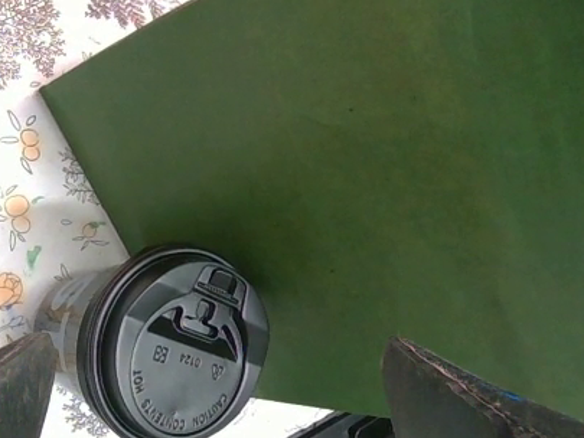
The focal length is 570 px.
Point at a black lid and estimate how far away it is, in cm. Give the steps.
Location: (175, 334)
Edges: (102, 417), (241, 278)
Size in pixels = √((241 - 102)² + (417 - 278)²) = 197 px
Real size ≈ 8.1 cm
Depth = focal length × real size / size in pixels = 570 × 8.1 / 197 = 23.4 cm
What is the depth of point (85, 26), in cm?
31.3
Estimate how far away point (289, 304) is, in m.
0.261
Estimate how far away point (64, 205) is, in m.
0.308
